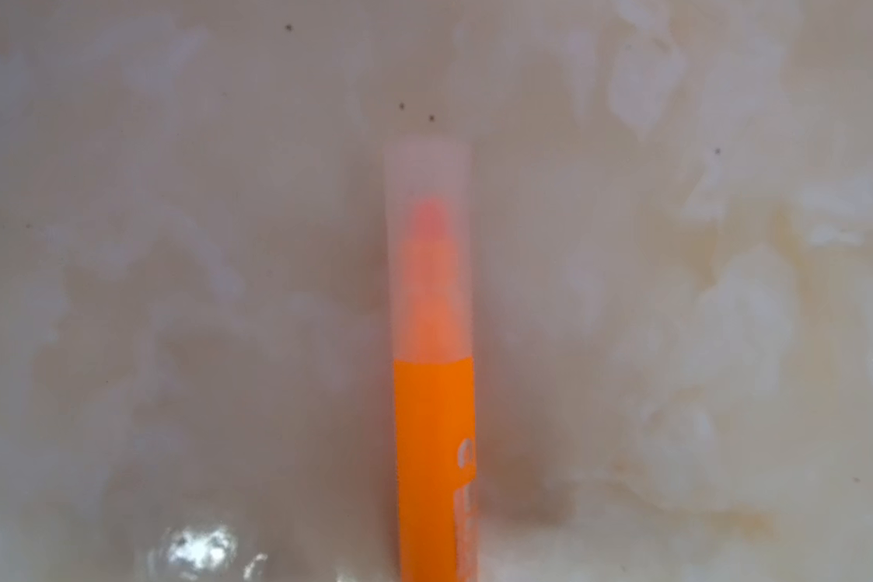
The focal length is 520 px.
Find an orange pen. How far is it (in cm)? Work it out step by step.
Pixel: (427, 164)
Opposite edges: (397, 469), (475, 467)
Apparent size = √((475 - 397)² + (469 - 467)²) = 78 px
Physical size ≈ 1.4 cm
Depth = focal length × physical size / apparent size = 520 × 1.4 / 78 = 9.3 cm
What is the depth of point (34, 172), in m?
0.092
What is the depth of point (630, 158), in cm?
10.4
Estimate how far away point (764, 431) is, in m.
0.117
